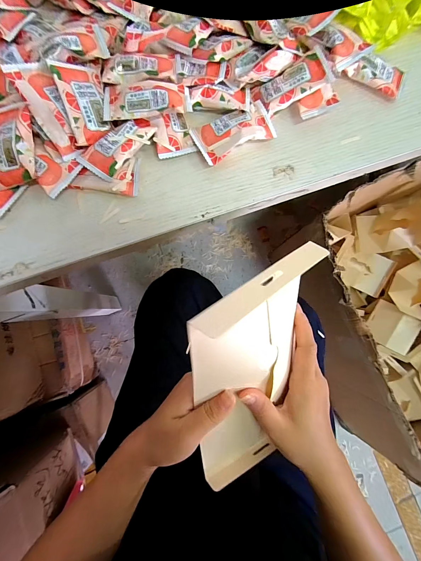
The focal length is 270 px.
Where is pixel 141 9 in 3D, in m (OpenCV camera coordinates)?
(-0.064, -0.249, 0.246)

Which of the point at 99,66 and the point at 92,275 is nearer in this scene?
the point at 99,66

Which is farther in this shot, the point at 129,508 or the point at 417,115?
the point at 417,115

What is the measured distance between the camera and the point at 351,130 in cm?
27.0

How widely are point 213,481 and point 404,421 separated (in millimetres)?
485

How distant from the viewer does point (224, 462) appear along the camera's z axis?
267mm

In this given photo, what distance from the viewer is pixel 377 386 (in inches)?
22.62

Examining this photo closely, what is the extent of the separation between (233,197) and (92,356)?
81.4 centimetres

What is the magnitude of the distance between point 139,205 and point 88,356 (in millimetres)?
725

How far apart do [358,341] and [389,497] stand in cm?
72.0

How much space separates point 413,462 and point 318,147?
2.323ft

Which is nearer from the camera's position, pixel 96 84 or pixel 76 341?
pixel 96 84

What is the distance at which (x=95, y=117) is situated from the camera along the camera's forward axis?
0.755 feet

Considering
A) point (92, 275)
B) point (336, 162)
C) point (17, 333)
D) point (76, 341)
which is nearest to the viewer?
point (336, 162)

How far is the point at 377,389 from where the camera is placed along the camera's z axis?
1.906ft

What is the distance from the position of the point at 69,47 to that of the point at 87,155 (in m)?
0.091

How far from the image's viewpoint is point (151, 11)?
0.814 feet

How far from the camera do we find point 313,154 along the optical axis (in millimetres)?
266

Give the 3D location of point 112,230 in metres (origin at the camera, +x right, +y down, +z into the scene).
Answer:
(-0.087, -0.045, 0.240)

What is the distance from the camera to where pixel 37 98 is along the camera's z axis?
0.217m

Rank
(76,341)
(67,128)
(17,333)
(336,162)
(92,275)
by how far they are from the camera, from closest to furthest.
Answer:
(67,128) < (336,162) < (17,333) < (76,341) < (92,275)

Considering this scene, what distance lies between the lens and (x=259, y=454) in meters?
0.279

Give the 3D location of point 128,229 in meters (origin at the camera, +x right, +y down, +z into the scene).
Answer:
(-0.074, -0.046, 0.243)
